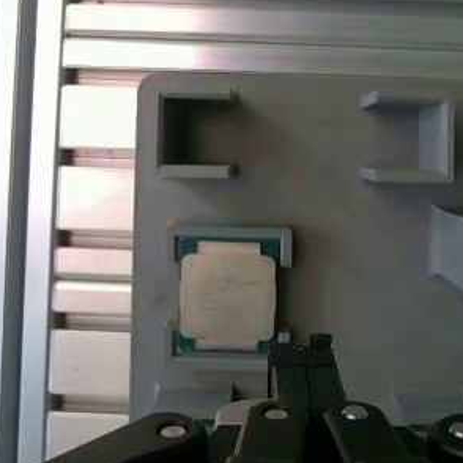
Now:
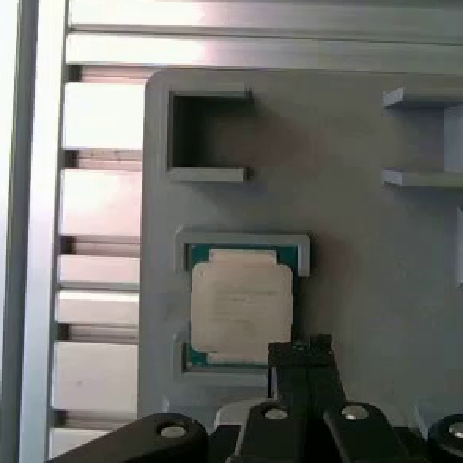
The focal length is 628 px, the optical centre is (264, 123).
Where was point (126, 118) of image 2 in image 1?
[120, 119]
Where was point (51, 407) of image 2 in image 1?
[48, 391]
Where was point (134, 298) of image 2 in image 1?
[127, 288]
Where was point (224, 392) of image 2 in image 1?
[212, 376]
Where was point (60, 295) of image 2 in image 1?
[57, 285]
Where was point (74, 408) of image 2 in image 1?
[71, 392]
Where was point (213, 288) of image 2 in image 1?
[201, 279]
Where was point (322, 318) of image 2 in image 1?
[304, 307]
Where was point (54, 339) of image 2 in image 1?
[51, 328]
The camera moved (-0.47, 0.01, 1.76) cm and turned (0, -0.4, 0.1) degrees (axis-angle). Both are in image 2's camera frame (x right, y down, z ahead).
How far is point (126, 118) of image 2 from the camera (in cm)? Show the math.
In image 1: (120, 119)
Lens distortion: small
Without the rotation = (120, 119) rotated by (0, 0.4, -0.1) degrees = (125, 119)
Parallax in x = 125 - 126 = -1 px, too small to triangulate
Estimated depth: about 29.0 cm
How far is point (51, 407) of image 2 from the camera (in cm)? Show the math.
In image 1: (48, 391)
Lens distortion: small
Without the rotation = (48, 391) rotated by (0, 0.4, -0.1) degrees = (53, 391)
Parallax in y = 391 - 407 = -16 px
Pixels from centre = 391 - 123 = 268 px
Depth = (focal length * move down - pixels from centre * move ahead) / parallax = (628 * 0.01 - 268 * 1.76) / (-16) = (6.28 - 471.68) / (-16) = -465.4 / (-16) = 29.1 cm
